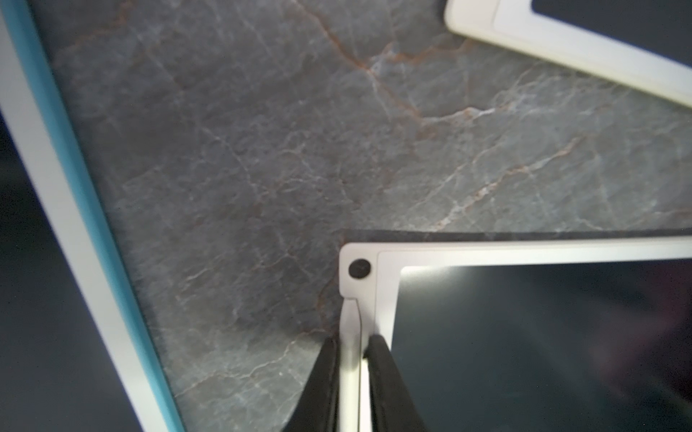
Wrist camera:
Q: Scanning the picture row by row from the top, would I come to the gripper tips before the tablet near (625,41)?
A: No
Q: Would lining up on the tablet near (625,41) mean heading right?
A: Yes
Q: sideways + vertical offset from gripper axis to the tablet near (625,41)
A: 8.2 cm right, 9.8 cm up
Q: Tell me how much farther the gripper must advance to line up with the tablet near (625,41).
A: Approximately 2.3 cm
